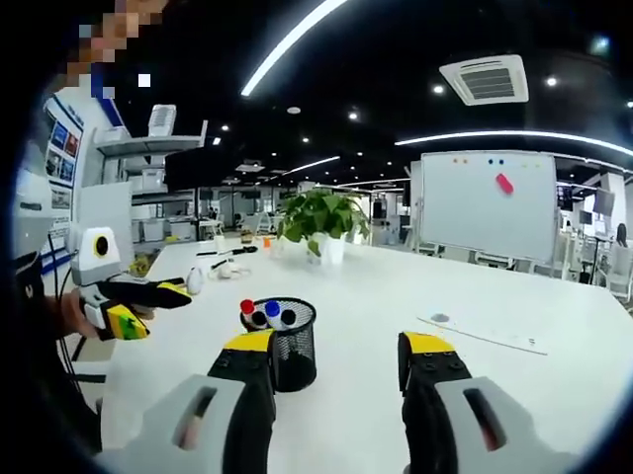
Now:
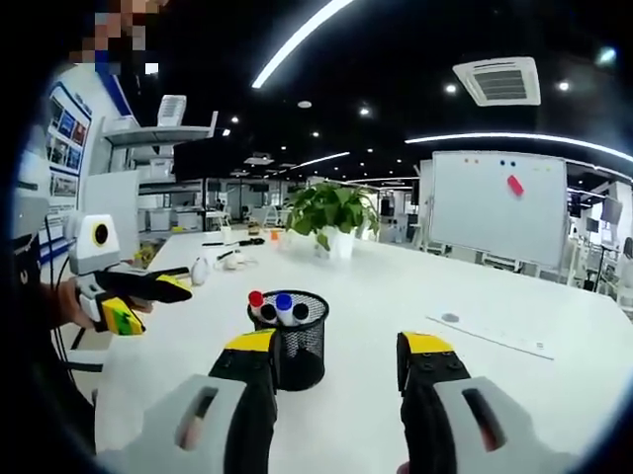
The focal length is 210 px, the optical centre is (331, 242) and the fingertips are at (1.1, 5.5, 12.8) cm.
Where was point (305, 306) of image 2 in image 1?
[293, 312]
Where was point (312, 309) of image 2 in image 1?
[299, 315]
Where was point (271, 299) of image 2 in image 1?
[261, 307]
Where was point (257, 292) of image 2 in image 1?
[248, 301]
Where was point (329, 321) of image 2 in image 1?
[317, 326]
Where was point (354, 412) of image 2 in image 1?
[347, 412]
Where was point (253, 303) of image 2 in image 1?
[245, 311]
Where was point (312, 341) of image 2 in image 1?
[303, 344]
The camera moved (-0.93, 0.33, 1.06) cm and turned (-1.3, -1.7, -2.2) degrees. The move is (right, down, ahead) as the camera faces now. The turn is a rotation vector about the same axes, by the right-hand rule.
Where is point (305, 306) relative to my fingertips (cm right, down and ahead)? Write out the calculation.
Match in image 1: (293, 312)
Lens distortion: small
Without the rotation = (293, 312) rotated by (1.3, 1.7, 2.2) degrees = (297, 305)
Disparity in x = 297 − 305 = -8 px, too small to triangulate
Depth ≈ 18.1 cm
Right of the camera ≈ -2.3 cm
Down from the camera ≈ 5.8 cm
Offset = (right, down, depth) − fingertips = (-2.3, 5.8, 18.1) − (1.1, 5.5, 12.8) = (-3.4, 0.3, 5.3) cm
Between the fingers? no
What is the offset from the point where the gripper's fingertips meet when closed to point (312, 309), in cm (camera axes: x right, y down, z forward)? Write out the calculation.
Match in image 1: (299, 315)
Lens distortion: small
Without the rotation = (299, 315) rotated by (1.3, 1.7, 2.2) degrees = (303, 308)
Disparity in x = 303 − 312 = -9 px, too small to triangulate
Depth ≈ 23.8 cm
Right of the camera ≈ -2.2 cm
Down from the camera ≈ 8.0 cm
Offset = (right, down, depth) − fingertips = (-2.2, 8.0, 23.8) − (1.1, 5.5, 12.8) = (-3.3, 2.5, 11.0) cm
Between the fingers? no
